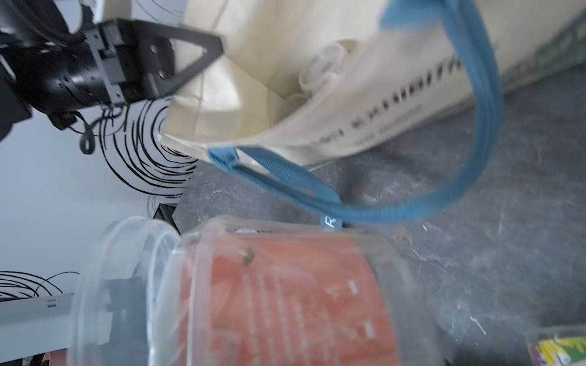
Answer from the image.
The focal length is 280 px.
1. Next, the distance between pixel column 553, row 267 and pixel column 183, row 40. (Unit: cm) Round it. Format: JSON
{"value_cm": 38}
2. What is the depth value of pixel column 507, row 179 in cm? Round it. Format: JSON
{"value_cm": 26}
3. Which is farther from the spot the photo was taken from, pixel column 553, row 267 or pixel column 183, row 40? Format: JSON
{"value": "pixel column 183, row 40"}
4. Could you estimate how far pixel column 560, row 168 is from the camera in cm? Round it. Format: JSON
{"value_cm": 24}
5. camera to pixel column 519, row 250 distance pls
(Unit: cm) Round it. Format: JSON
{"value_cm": 24}
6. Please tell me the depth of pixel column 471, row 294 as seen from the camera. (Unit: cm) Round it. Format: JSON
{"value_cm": 25}
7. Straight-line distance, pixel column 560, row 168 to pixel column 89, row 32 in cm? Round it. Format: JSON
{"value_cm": 41}
